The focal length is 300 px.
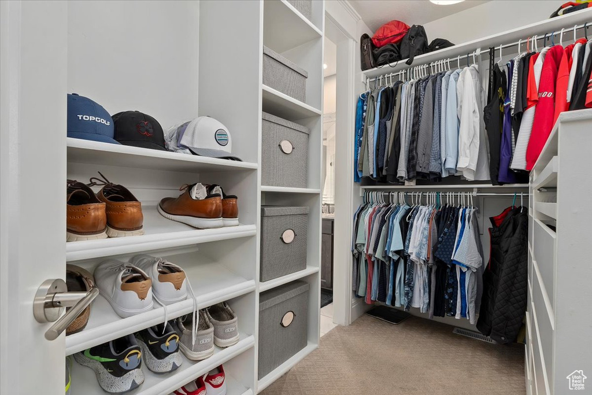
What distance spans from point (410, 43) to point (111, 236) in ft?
7.68

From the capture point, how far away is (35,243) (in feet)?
1.25

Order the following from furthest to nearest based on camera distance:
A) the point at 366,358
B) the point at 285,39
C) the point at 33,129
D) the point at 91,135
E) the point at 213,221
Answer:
the point at 366,358
the point at 285,39
the point at 213,221
the point at 91,135
the point at 33,129

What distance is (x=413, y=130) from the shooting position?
2088mm

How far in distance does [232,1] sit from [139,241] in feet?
3.41

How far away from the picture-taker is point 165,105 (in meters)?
1.29

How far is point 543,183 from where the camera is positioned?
825 mm

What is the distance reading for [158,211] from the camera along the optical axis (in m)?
1.14

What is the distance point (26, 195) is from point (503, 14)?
2862 mm

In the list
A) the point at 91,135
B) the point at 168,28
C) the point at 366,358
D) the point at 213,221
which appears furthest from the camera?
the point at 366,358

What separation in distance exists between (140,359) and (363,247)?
1787mm

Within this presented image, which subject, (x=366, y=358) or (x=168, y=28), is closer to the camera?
(x=168, y=28)

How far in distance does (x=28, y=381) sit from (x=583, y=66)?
2353 millimetres

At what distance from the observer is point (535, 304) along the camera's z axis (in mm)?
1030

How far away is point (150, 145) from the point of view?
3.05 feet

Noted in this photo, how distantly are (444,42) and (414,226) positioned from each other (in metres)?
1.35

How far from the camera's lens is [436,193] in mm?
2277

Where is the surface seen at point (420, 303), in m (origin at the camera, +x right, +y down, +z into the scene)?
(0.88, 0.75, 2.12)

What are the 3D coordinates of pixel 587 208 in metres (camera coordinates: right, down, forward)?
(0.43, 0.02, 0.44)

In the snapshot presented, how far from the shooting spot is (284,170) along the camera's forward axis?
1.36 m

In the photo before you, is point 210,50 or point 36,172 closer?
point 36,172

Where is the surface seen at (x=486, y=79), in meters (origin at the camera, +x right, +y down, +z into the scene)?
(1.38, -0.86, 2.18)

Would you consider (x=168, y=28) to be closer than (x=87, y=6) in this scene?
No
